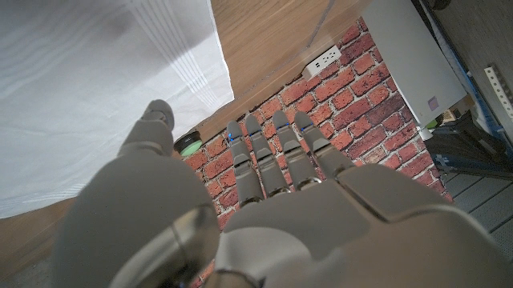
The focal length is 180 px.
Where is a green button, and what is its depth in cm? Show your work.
Location: (190, 146)
Edges: (176, 151), (200, 138)
Span in the image = √((200 - 176)² + (151 - 138)²) = 27 px
Real span ≈ 7.6 cm
Distance = focal length × real span / span in the image = 180 × 7.6 / 27 = 50.7 cm
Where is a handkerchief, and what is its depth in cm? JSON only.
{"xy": [96, 88], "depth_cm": 17.4}
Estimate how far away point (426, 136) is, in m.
1.41
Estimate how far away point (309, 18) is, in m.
0.34
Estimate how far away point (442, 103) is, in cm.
143.0
